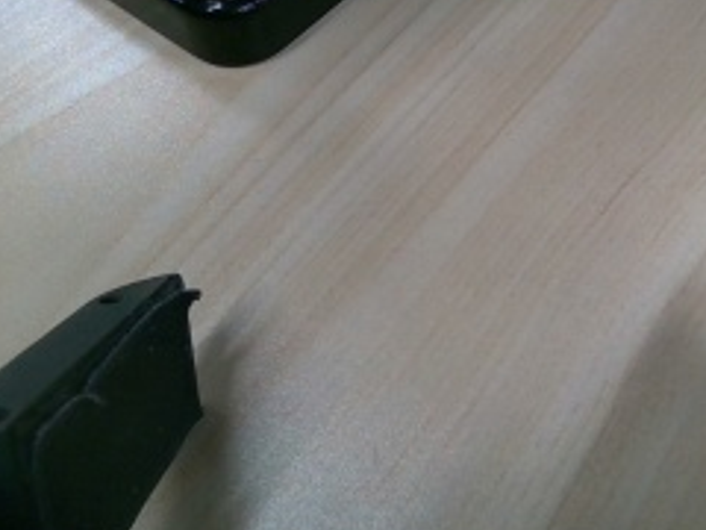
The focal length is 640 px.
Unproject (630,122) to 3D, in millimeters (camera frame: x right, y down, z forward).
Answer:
(55, -28, 121)

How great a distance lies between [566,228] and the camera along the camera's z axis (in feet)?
0.366

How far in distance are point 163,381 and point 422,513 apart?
41mm

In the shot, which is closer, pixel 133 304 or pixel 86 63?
pixel 133 304

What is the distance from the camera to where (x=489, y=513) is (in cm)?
9.2

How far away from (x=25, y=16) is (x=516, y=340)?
5.00 inches

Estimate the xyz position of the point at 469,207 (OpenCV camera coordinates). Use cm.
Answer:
(2.1, -1.0, 11.5)

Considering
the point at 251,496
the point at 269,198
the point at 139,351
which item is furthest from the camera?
the point at 269,198

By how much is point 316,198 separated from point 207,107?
0.104ft

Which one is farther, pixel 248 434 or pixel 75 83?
pixel 75 83

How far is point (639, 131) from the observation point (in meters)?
0.120

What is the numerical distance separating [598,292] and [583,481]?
0.031 metres

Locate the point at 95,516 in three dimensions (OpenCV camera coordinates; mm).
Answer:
(-26, 26, 69)

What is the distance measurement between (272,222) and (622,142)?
68mm

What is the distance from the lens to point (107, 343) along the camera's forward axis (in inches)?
2.85

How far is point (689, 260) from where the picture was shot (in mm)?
106

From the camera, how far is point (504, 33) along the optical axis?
5.27 inches

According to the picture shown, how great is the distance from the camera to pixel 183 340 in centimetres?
8.6

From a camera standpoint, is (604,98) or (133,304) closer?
(133,304)

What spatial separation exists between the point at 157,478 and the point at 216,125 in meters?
0.072

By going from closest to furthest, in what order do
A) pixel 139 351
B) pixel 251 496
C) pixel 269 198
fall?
pixel 139 351 < pixel 251 496 < pixel 269 198

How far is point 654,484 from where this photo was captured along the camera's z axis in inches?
3.58

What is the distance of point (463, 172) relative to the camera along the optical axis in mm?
119
